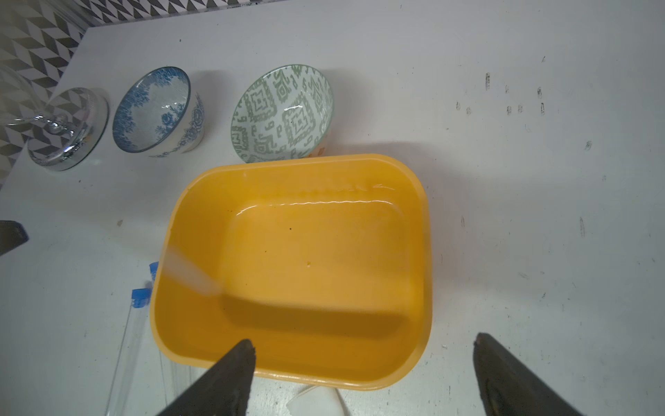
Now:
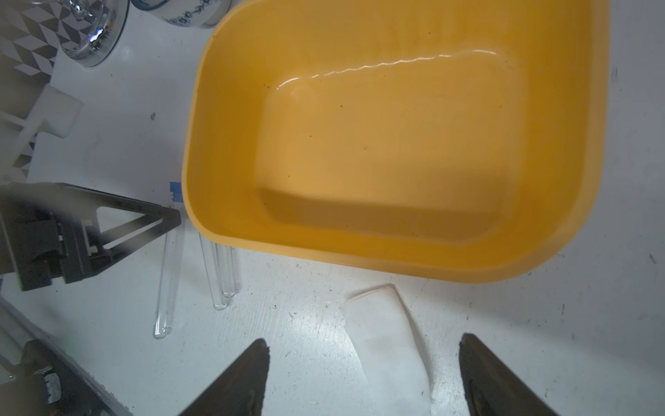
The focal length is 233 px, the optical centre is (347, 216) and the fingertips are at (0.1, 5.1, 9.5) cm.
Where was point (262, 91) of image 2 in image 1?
[227, 214]
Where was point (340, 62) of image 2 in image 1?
[289, 198]
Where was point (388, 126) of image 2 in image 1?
[325, 247]
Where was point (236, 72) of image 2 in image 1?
[205, 208]
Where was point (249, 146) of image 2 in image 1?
[213, 260]
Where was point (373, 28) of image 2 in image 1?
[310, 186]
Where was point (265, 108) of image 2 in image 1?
[228, 227]
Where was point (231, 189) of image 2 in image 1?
[194, 302]
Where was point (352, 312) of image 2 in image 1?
[298, 406]
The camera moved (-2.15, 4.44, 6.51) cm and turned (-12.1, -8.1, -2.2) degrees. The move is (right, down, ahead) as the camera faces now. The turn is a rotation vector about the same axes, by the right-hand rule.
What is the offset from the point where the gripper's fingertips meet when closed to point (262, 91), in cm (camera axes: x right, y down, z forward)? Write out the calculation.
Match in image 1: (227, 214)
Lens distortion: small, but non-square pixels can throw off triangulation
Depth ≈ 21.3 cm
Right of the camera ≈ -7.8 cm
Down from the camera ≈ -10.7 cm
Offset = (right, down, depth) − fingertips = (-7.8, -10.7, 21.3) − (0.1, 5.1, 9.5) = (-7.9, -15.8, 11.8) cm
Would closing now pinch that exact spot? no
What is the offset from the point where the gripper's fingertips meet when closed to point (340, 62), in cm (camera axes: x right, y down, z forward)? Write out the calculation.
Match in image 1: (289, 198)
Lens distortion: small, but non-square pixels can throw off triangulation
Depth ≈ 19.3 cm
Right of the camera ≈ -0.6 cm
Down from the camera ≈ -12.0 cm
Offset = (right, down, depth) − fingertips = (-0.6, -12.0, 19.3) − (0.1, 5.1, 9.5) = (-0.7, -17.1, 9.8) cm
Would closing now pinch that exact spot? no
